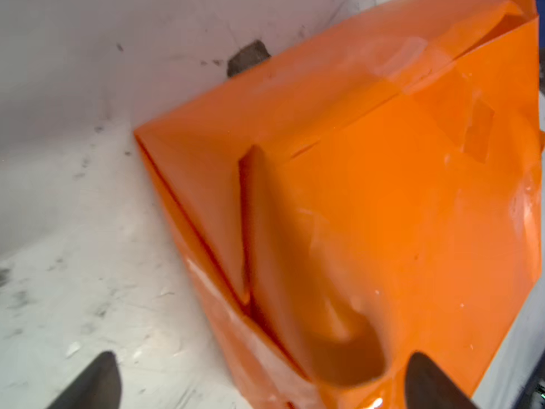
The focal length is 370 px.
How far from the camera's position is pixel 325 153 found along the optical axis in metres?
0.09

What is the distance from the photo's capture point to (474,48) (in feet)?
0.38

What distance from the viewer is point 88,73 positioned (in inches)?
4.61

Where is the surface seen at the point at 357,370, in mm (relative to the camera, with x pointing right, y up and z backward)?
(21, -38, -98)

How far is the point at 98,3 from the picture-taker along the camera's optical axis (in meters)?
0.12

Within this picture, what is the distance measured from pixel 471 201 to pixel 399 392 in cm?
6.4

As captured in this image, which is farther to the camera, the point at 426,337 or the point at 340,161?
the point at 426,337

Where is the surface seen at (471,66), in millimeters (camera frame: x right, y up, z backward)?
(63, 41, -116)

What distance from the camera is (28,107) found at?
109 mm

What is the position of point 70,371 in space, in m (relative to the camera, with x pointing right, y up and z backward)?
(-0.069, -0.053, -0.134)

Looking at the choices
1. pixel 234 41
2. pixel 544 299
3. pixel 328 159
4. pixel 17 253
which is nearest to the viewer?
pixel 328 159

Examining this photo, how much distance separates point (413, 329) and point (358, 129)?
6.6 cm

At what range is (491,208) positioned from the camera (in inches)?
5.73

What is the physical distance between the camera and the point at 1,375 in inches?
4.75

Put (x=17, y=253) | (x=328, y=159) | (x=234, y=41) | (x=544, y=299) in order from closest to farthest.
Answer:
1. (x=328, y=159)
2. (x=17, y=253)
3. (x=234, y=41)
4. (x=544, y=299)

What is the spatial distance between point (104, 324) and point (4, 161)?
0.06m

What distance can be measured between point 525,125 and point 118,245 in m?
0.16

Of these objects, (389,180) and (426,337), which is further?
(426,337)

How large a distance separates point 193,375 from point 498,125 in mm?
152

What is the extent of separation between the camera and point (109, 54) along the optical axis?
4.73 inches

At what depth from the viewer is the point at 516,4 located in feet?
0.42

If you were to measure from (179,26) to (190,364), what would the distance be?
5.06 inches

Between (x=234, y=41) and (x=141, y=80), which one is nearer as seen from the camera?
(x=141, y=80)
